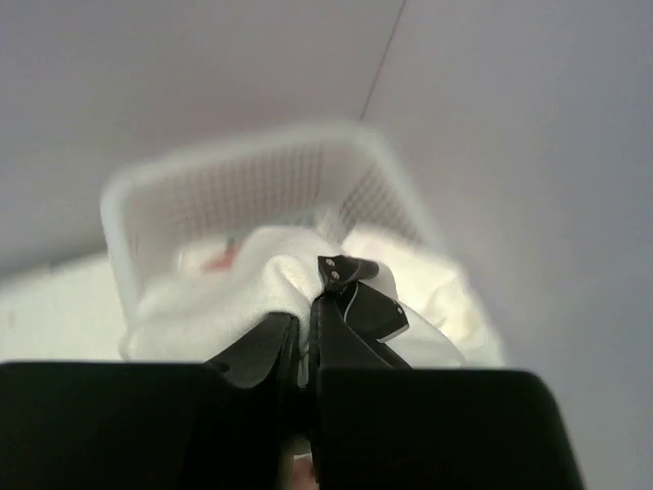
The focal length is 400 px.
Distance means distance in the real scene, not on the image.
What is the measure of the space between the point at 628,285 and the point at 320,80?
0.279 m

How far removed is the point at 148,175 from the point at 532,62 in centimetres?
29.5

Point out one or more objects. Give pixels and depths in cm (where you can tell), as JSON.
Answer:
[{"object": "lattice basket", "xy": [115, 200], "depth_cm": 30.8}, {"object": "white t-shirt", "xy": [204, 297]}]

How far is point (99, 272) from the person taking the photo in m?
0.385

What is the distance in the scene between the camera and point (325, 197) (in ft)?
1.521

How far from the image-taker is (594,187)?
0.228 metres

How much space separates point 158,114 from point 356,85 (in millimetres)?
183

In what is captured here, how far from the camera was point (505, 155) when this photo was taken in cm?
27.8

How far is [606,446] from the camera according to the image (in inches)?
11.04

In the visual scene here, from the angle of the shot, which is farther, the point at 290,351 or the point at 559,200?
the point at 559,200

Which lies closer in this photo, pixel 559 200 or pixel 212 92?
pixel 559 200

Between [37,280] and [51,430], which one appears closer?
[51,430]

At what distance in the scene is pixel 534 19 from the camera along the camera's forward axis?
228 millimetres

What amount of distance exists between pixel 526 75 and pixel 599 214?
0.312 feet

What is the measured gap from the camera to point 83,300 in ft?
1.217

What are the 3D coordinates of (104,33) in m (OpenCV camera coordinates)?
(-0.133, -0.131, 0.237)

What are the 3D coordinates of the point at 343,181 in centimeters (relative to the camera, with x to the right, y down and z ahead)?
(1.9, -7.9, 45.1)

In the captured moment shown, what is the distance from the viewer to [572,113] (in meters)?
0.225
